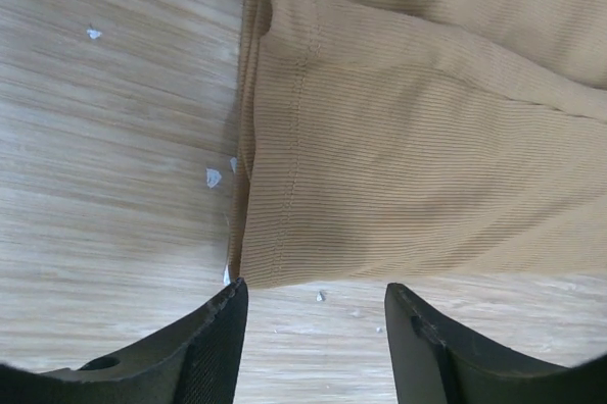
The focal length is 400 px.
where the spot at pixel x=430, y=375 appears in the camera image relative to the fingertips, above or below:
below
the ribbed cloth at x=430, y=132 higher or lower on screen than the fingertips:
higher
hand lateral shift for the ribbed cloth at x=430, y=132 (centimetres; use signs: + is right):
5.1
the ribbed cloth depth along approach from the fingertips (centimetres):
7.3
